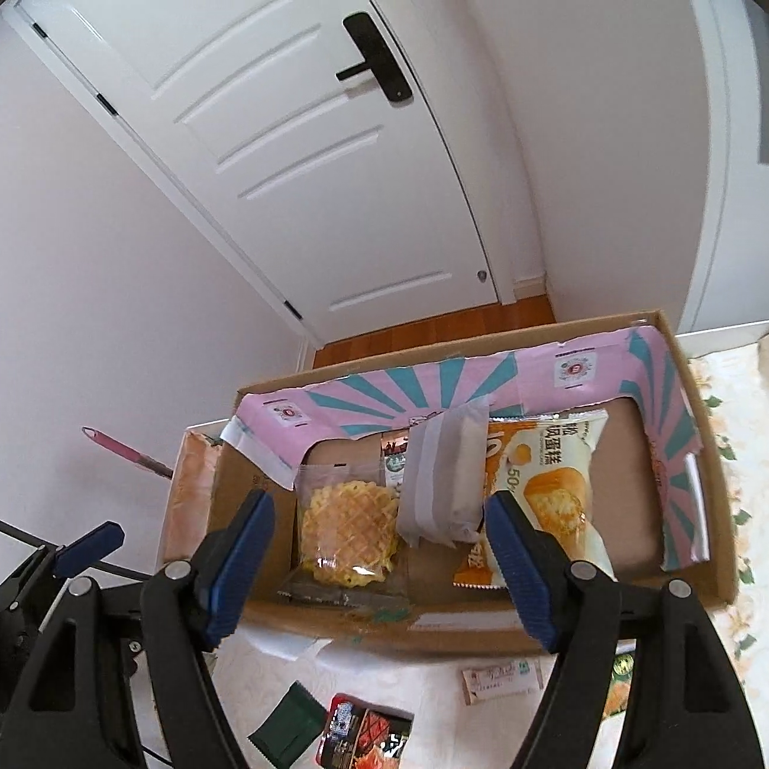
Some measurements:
[request] What are the camera-frame x, y, z coordinates of the grey striped packet, in cm? The axes are x right, y down, z forward.
[reply] (4.0, 4.7, 22.1)
[request] Find the beige sachet in the camera frame (x right, y down, z forward) and report its coordinates in cm.
[reply] (8.4, 18.5, 18.1)
[request] in camera coordinates (x right, y down, z forward), what is the position of the orange cake pack? use cm.
[reply] (10.0, 5.4, 19.1)
